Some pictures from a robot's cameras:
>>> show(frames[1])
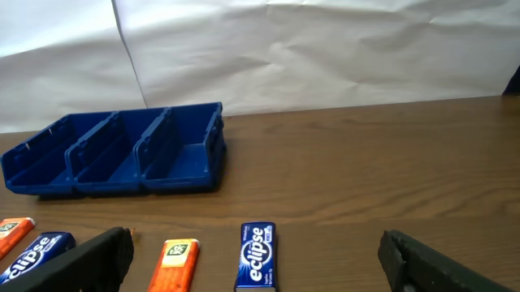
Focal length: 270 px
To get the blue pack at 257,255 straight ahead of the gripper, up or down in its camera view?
down
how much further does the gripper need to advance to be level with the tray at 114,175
roughly 29 centimeters
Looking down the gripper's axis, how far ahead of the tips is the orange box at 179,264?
roughly 11 centimeters
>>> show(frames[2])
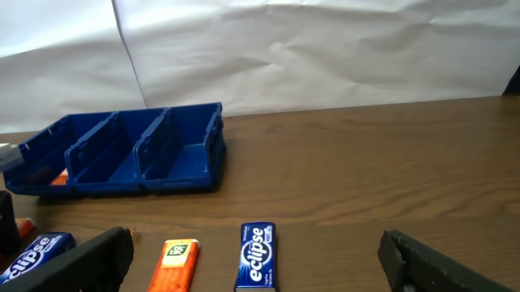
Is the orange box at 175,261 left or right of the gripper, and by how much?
9 centimeters left
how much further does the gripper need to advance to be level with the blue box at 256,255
roughly 11 centimeters
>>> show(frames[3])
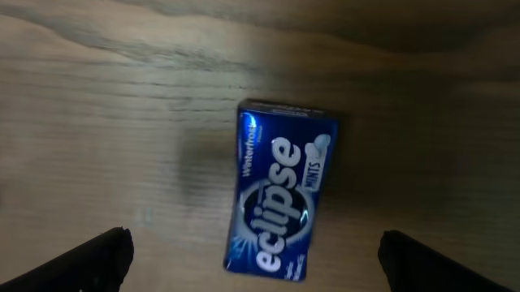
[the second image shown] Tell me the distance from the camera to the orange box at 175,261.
roughly 27 centimeters
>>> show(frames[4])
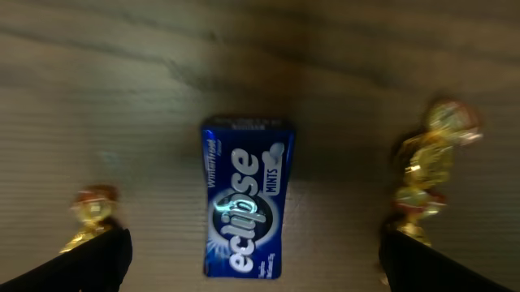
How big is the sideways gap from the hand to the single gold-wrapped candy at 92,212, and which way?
8 centimeters left
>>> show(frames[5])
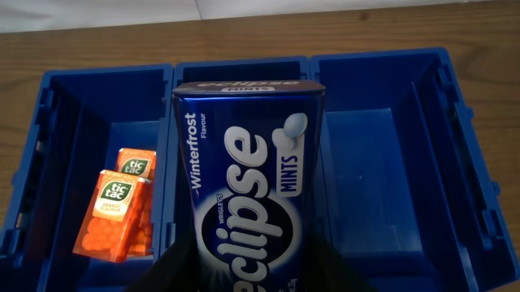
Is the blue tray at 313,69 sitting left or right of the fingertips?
right
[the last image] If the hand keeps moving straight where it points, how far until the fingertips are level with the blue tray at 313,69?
roughly 12 centimeters
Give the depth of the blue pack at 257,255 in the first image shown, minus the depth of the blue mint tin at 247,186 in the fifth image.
19 centimeters
